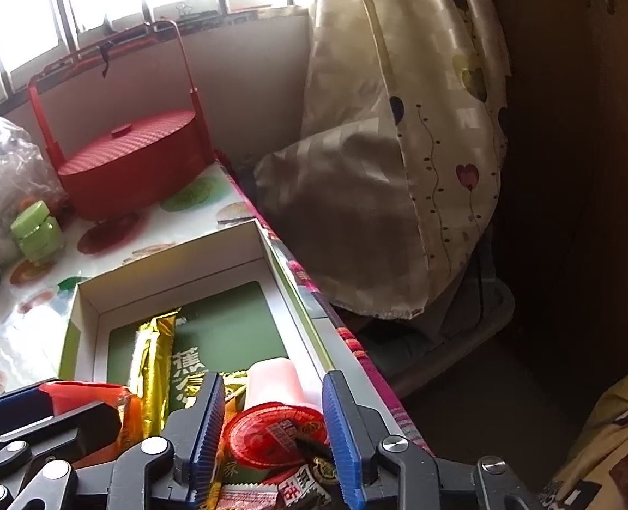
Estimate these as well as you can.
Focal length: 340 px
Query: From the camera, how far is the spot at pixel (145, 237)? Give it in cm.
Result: 30.8 centimetres
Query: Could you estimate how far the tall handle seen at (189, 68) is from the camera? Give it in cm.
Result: 50.1 centimetres
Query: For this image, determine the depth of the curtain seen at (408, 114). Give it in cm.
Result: 45.5 centimetres
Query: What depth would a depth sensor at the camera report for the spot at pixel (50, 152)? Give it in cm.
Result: 35.2 centimetres
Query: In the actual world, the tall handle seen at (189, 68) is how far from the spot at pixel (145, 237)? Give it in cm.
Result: 37.3 centimetres
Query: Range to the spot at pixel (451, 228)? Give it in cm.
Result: 47.9 centimetres
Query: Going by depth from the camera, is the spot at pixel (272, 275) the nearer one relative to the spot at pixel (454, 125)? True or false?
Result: true
